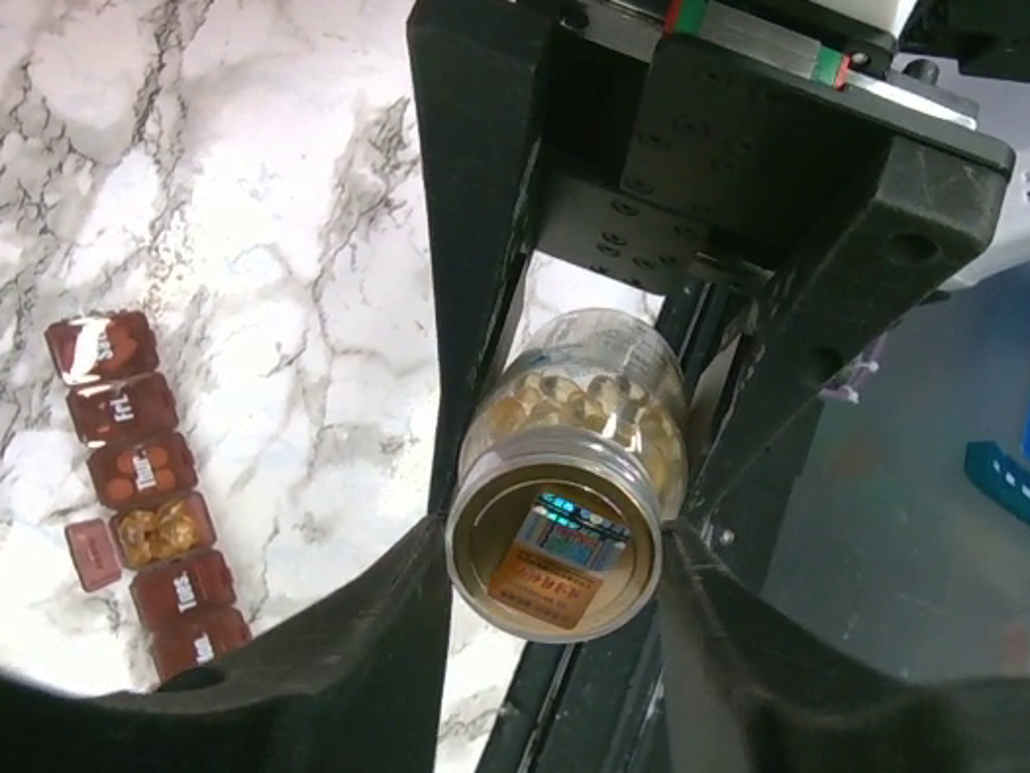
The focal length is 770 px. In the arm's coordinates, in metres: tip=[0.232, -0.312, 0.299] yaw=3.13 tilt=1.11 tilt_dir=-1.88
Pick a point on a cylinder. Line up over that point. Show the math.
Cylinder: pixel (573, 469)
Where the gripper would land: (557, 537)
Offset right in the image: about -0.006 m (as if seen from straight overhead; perspective puts the point's pixel right of the landing spot)
Offset up in the image: about 0.011 m
Image right, in the arm's axes = (cos(yaw), sin(yaw)) = (cos(3.13), sin(3.13)) = (-1.000, 0.012)
Image up, in the arm's axes = (-sin(yaw), cos(yaw)) = (-0.012, -1.000)
Move = offset right * image right + offset up * image up = -0.006 * (-1.000, 0.012) + 0.011 * (-0.012, -1.000) = (0.006, -0.011) m
New position = tip + move = (0.232, -0.312) + (0.006, -0.011) = (0.238, -0.323) m
Distance to move = sqrt(0.006^2 + (-0.011)^2) = 0.013 m
Lined up to begin with (within 0.02 m)? 0.013 < 0.02, so yes
